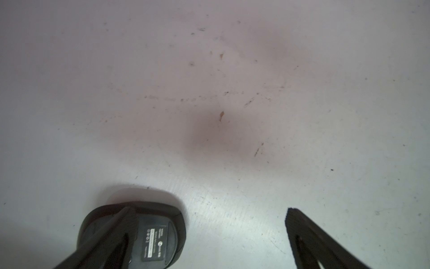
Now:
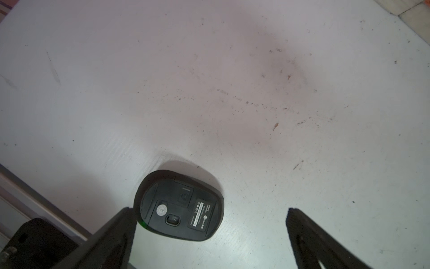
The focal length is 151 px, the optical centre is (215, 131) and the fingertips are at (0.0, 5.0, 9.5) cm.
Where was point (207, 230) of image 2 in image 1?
[166, 257]
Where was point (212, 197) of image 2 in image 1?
[163, 218]
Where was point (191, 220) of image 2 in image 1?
[144, 252]
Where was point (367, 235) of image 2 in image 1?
[357, 201]
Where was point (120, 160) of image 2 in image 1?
[60, 207]
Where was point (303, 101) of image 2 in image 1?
[245, 77]
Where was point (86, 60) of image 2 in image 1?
out of view
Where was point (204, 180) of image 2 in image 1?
[158, 200]
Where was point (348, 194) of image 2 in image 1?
[324, 163]
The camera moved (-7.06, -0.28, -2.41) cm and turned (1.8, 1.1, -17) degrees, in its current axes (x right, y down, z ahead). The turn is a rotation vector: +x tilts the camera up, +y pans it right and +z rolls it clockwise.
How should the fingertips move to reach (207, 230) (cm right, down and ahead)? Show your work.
Same point in image 1: (166, 257)
Lens distortion: small
Without the rotation = (166, 257) rotated by (-1.8, -1.1, 17) degrees = (125, 245)
Parallax in x = 125 - 207 = -82 px
Pixels from centre = 125 - 215 = -90 px
Depth = (focal length * move right - pixels from centre * move ahead) / parallax = (151 * (-7.06) - (-90) * (-2.41)) / (-82) = (-1066.06 - 216.9) / (-82) = -1282.96 / (-82) = 15.6 cm
Right of the camera ≈ -0.8 cm
Down from the camera ≈ 9.5 cm
From the fingertips = (right, down, depth) - fingertips = (-0.8, 9.5, 15.6) - (0.0, 5.0, 9.5) = (-0.8, 4.5, 6.1) cm
Between the fingers? no
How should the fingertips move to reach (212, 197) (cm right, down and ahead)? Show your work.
Same point in image 1: (163, 218)
Lens distortion: small
Without the rotation = (163, 218) rotated by (-1.8, -1.1, 17) degrees = (134, 205)
Parallax in x = 134 - 212 = -78 px
Pixels from centre = 134 - 215 = -81 px
Depth = (focal length * move right - pixels from centre * move ahead) / parallax = (151 * (-7.06) - (-81) * (-2.41)) / (-78) = (-1066.06 - 195.21) / (-78) = -1261.27 / (-78) = 16.2 cm
Right of the camera ≈ -0.3 cm
Down from the camera ≈ 6.6 cm
From the fingertips = (right, down, depth) - fingertips = (-0.3, 6.6, 16.2) - (0.0, 5.0, 9.5) = (-0.3, 1.6, 6.7) cm
Between the fingers? no
